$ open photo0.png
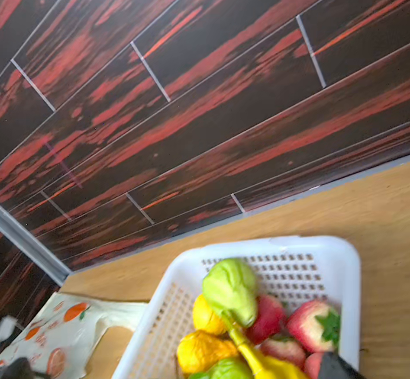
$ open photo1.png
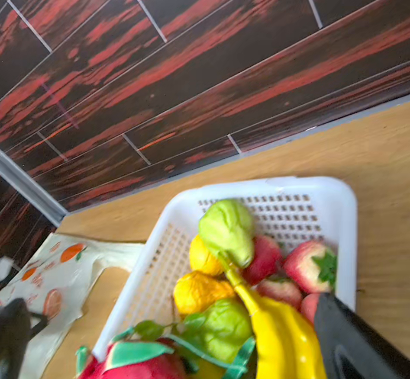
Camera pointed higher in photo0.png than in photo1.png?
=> Yes.
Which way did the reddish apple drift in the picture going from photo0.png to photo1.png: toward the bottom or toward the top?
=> Toward the top.
